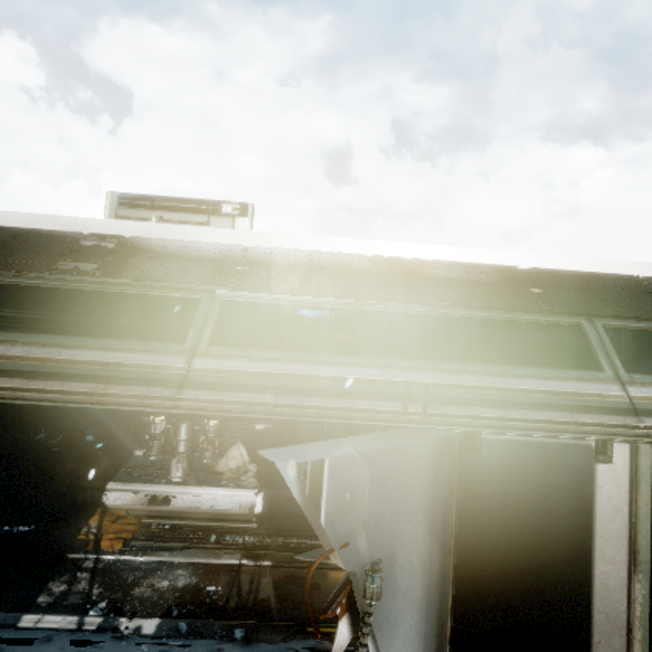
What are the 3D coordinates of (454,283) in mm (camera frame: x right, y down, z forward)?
(1585, -537, 5981)

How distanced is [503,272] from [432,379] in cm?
283

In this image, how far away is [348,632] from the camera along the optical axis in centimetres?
316

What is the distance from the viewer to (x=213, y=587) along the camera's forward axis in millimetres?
7501

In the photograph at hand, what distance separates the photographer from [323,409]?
12.7ft

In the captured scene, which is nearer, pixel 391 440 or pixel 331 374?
pixel 391 440

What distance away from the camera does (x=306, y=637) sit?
6528mm

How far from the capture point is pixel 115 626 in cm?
657

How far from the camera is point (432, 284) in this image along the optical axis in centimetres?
592

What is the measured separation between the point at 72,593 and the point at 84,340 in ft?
15.7

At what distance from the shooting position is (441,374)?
13.6ft

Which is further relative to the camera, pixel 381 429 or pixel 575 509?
pixel 381 429

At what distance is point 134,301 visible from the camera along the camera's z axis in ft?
33.7

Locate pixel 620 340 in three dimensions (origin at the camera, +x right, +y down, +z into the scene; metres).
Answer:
(6.16, 0.29, 10.09)

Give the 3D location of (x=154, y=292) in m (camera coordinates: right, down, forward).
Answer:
(-1.55, -0.33, 4.65)

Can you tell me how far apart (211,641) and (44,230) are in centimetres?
535

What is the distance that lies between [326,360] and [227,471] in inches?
294

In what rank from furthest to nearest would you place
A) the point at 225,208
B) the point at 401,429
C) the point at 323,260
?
the point at 225,208, the point at 323,260, the point at 401,429

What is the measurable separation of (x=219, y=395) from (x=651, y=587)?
11.4 ft

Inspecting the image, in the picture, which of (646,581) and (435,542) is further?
(646,581)

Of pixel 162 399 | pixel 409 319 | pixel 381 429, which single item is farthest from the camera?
pixel 381 429

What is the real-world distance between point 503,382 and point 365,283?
2246 millimetres

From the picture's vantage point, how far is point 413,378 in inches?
162
